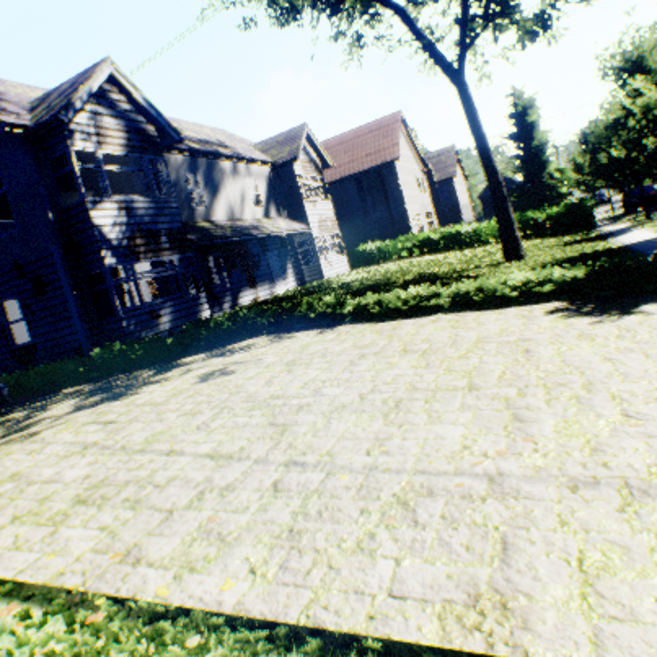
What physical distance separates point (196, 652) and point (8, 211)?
26.3 metres

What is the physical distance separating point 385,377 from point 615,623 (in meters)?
5.24

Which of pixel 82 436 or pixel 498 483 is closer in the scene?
pixel 498 483

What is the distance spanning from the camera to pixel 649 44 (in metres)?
18.0

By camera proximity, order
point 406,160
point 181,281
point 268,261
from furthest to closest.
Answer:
point 406,160, point 268,261, point 181,281

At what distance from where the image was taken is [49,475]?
6.29 m

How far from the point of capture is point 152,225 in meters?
16.8

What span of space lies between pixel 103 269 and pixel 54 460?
913 centimetres

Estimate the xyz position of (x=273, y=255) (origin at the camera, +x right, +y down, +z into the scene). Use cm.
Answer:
(-285, -378, 2623)

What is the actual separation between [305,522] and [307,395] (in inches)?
140

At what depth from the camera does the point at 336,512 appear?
14.1 feet

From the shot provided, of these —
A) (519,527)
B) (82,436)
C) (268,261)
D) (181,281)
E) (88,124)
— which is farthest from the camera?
(268,261)

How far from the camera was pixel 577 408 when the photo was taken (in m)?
5.51

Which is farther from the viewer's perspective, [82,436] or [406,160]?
[406,160]

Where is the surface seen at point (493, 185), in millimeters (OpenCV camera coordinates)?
(6447, -5691, 20516)

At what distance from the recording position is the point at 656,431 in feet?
15.5

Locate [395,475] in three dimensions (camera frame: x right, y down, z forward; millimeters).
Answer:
(587, 1292, 4749)

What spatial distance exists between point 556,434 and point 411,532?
197 cm

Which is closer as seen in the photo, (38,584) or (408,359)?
(38,584)

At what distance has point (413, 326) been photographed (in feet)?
37.6

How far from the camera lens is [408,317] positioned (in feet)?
42.1

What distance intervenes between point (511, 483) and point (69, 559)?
3.61 metres

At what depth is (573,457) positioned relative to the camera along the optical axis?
4521mm
